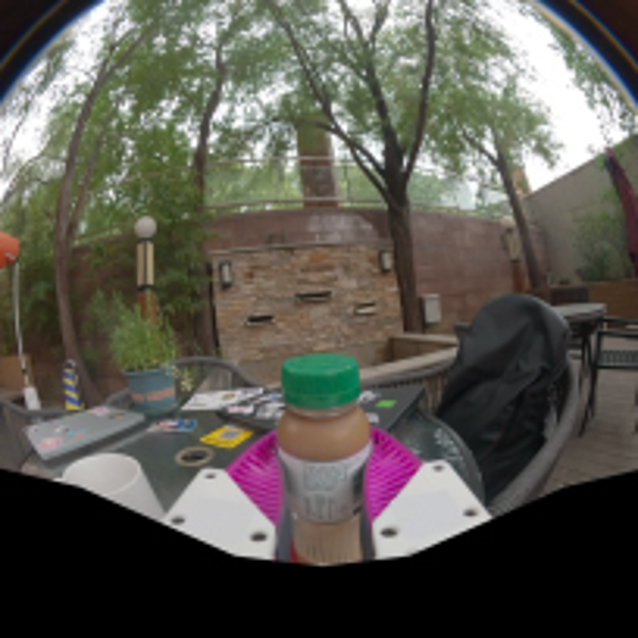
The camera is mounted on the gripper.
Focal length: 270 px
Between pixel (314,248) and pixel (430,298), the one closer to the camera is pixel (314,248).
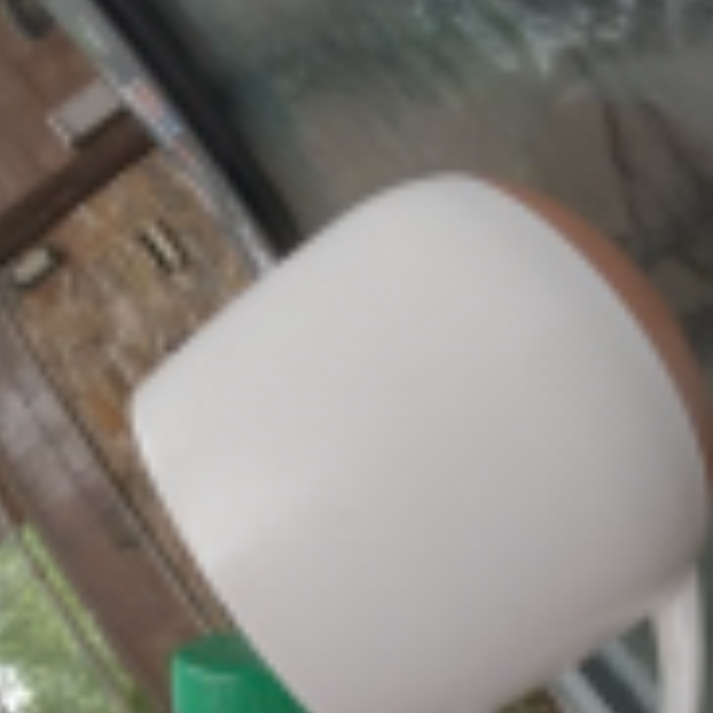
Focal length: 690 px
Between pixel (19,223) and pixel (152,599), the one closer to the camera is pixel (152,599).
